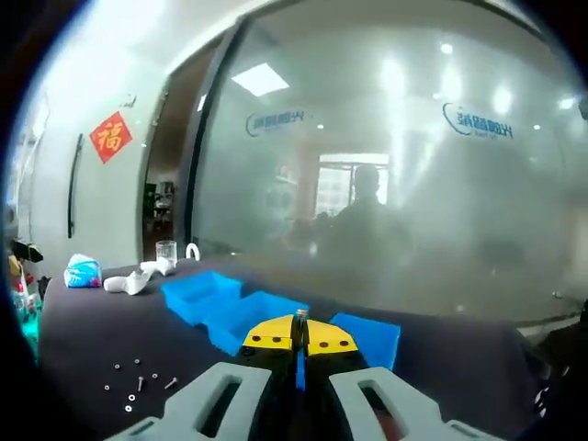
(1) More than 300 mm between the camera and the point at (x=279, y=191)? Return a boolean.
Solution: True
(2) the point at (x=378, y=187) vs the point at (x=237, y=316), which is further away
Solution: The point at (x=378, y=187), it's more distant.
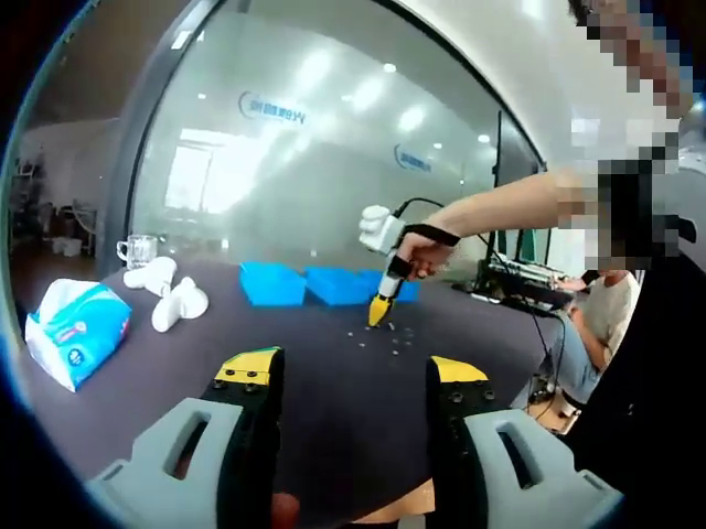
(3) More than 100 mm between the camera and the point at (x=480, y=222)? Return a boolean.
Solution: True
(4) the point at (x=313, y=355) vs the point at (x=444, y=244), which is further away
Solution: The point at (x=444, y=244), it's more distant.
